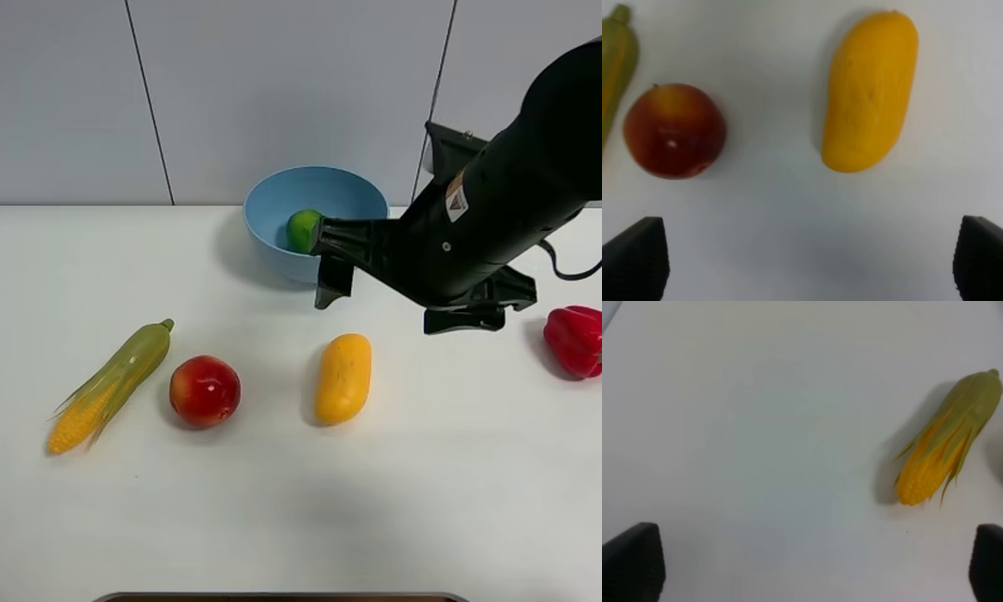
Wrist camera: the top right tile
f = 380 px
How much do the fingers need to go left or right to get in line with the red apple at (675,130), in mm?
Left 92 millimeters.
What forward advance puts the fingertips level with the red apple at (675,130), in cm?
Approx. 15.2 centimeters.
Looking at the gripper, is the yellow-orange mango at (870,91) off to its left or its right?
Right.
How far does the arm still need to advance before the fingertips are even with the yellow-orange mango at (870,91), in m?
Approx. 0.153 meters.
